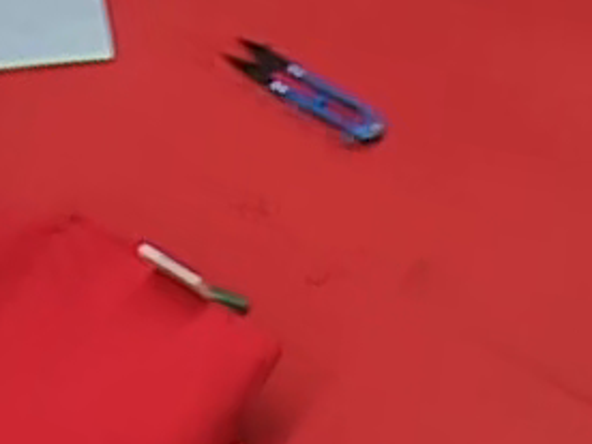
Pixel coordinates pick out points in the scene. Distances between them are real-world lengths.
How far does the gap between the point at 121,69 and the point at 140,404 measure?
0.791ft

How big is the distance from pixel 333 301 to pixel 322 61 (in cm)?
15.8

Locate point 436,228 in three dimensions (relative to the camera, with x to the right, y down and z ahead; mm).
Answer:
(75, 3, 655)

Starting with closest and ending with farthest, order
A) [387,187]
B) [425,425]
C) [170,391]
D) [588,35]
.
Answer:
[170,391], [425,425], [387,187], [588,35]

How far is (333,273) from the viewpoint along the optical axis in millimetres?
632

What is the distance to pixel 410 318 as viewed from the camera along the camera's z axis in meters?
0.622

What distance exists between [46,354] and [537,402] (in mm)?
241

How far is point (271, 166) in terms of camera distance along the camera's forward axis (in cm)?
66.3

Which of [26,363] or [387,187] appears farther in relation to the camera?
[387,187]

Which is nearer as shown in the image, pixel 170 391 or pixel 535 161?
pixel 170 391

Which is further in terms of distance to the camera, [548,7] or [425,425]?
[548,7]

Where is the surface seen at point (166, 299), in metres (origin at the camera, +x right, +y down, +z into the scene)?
(-0.058, 0.035, 0.557)

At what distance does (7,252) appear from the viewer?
1.855ft

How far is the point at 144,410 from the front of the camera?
515 mm

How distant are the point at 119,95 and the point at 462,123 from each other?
0.623ft

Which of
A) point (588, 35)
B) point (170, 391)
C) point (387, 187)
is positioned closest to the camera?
point (170, 391)

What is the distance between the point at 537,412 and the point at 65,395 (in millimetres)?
233

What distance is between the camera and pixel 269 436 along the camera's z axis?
0.577m

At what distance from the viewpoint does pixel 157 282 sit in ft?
1.834

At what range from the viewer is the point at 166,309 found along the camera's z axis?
0.554 meters

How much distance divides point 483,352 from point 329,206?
0.112 metres

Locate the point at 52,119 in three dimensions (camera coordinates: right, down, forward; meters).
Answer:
(-0.129, -0.055, 0.667)

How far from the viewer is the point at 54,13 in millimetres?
719
